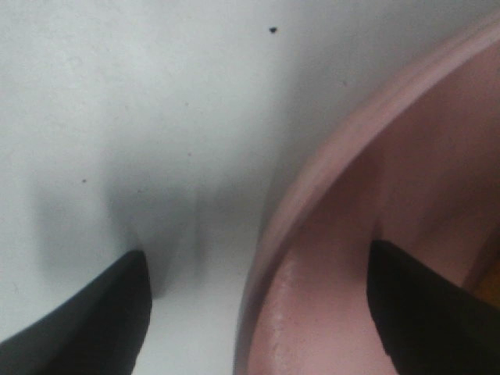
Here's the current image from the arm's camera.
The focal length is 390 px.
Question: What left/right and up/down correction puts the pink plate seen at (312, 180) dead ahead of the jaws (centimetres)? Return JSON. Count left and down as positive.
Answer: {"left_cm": -1.7, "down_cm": -3.2}

